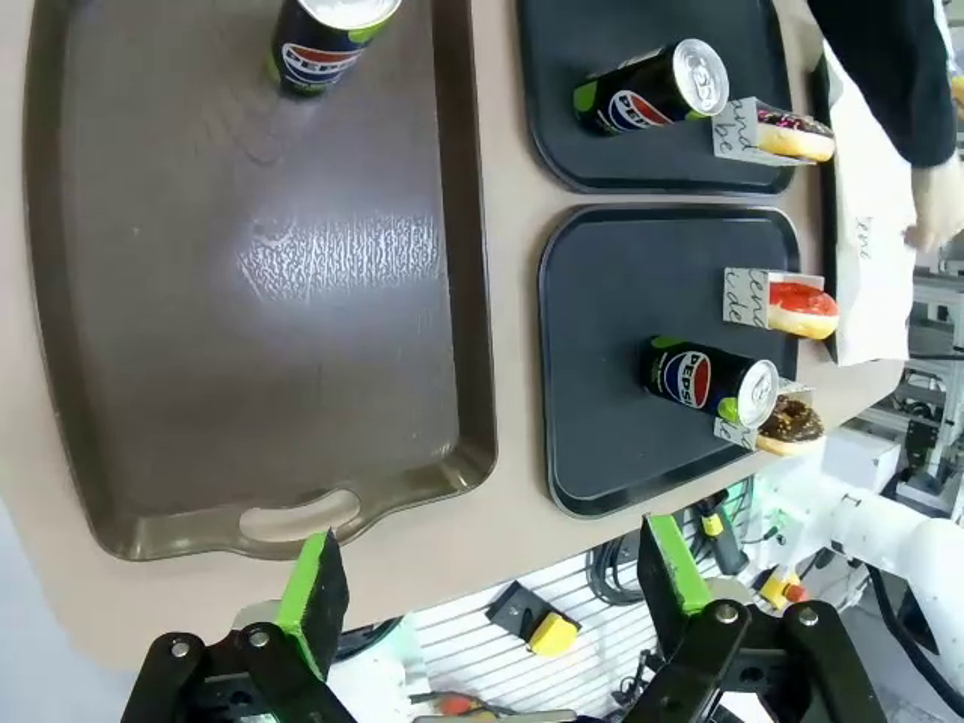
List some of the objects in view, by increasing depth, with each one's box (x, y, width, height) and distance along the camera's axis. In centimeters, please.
1. black pepsi can: [270, 0, 132, 96], 21.2 cm
2. black pepsi can: [572, 39, 157, 97], 28.1 cm
3. brown serving tray: [24, 0, 472, 560], 31.6 cm
4. black pepsi can: [642, 336, 138, 93], 35.5 cm
5. white paper bag: [824, 45, 92, 321], 51.8 cm

